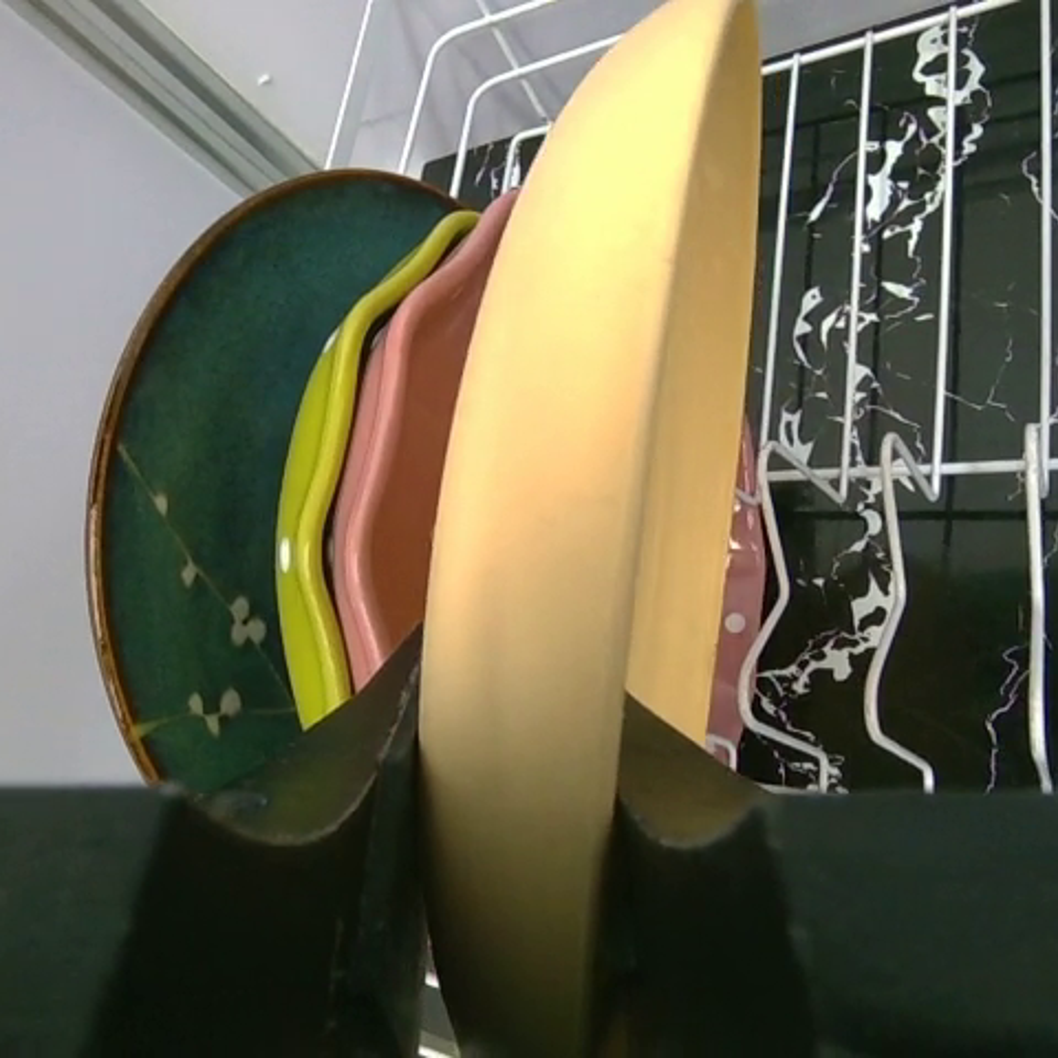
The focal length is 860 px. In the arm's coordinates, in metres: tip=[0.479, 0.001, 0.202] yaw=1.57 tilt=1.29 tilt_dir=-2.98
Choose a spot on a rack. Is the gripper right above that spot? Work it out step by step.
Rack: at (1041, 452)
Where the gripper would land: (769, 768)
Offset right in the picture ≈ 0.103 m
Offset up in the picture ≈ 0.097 m
Picture right, in the arm's axes = (cos(yaw), sin(yaw)) = (cos(1.57), sin(1.57)) = (0.001, 1.000)
Picture up, in the arm's axes = (-sin(yaw), cos(yaw)) = (-1.000, 0.001)
Move = offset right × picture right + offset up × picture up = 0.103 × (0.001, 1.000) + 0.097 × (-1.000, 0.001) = (-0.097, 0.103) m
New position = tip + move = (0.479, 0.001) + (-0.097, 0.103) = (0.382, 0.104) m
Distance to move = √((-0.097)² + 0.103²) = 0.141 m
Lined up (within 0.02 m)? 0.141 ≥ 0.02, so no
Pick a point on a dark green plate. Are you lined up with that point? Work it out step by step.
Dark green plate: at (214, 508)
Where the gripper would land: (769, 768)
Offset right in the picture ≈ -0.082 m
Offset up in the picture ≈ 0.046 m
Picture right, in the arm's axes = (cos(yaw), sin(yaw)) = (cos(1.57), sin(1.57)) = (0.001, 1.000)
Picture up, in the arm's axes = (-sin(yaw), cos(yaw)) = (-1.000, 0.001)
Move = offset right × picture right + offset up × picture up = -0.082 × (0.001, 1.000) + 0.046 × (-1.000, 0.001) = (-0.046, -0.082) m
New position = tip + move = (0.479, 0.001) + (-0.046, -0.082) = (0.433, -0.081) m
Distance to move = √((-0.046)² + (-0.082)²) = 0.094 m
Lined up (within 0.02 m)? 0.094 ≥ 0.02, so no
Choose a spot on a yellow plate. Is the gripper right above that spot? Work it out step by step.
Yellow plate: at (578, 508)
Where the gripper would land: (769, 768)
Offset right in the picture ≈ 0.046 m, after correcting for the viewing angle (in raw pixels, the point is left of the landing spot)
Offset up in the picture ≈ -0.009 m, after correcting for the viewing angle (in raw pixels, the point is above the landing spot)
Picture right, in the arm's axes = (cos(yaw), sin(yaw)) = (cos(1.57), sin(1.57)) = (0.001, 1.000)
Picture up, in the arm's axes = (-sin(yaw), cos(yaw)) = (-1.000, 0.001)
Move = offset right × picture right + offset up × picture up = 0.046 × (0.001, 1.000) + (-0.009) × (-1.000, 0.001) = (0.009, 0.046) m
New position = tip + move = (0.479, 0.001) + (0.009, 0.046) = (0.488, 0.047) m
Distance to move = √(0.009² + 0.046²) = 0.047 m
Lined up (within 0.02 m)? 0.047 ≥ 0.02, so no
